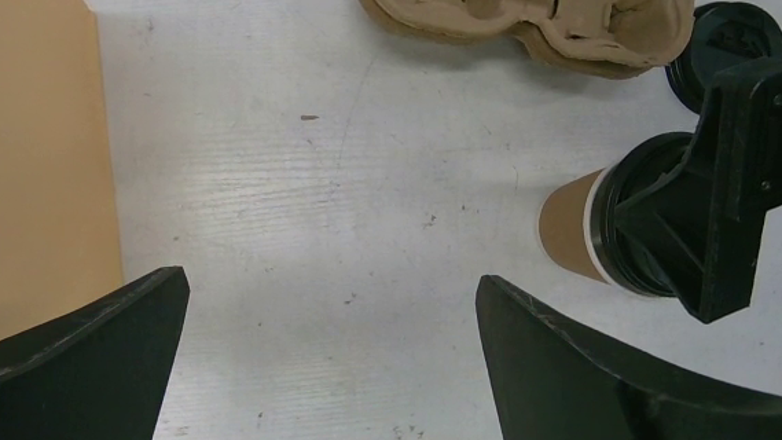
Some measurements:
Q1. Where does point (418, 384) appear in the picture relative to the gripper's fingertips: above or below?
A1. below

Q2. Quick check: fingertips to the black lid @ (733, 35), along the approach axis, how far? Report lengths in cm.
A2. about 28.8 cm

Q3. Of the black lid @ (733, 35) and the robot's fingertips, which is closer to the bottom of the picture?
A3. the robot's fingertips

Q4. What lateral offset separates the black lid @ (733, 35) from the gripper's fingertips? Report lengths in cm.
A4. 29.3 cm to the right

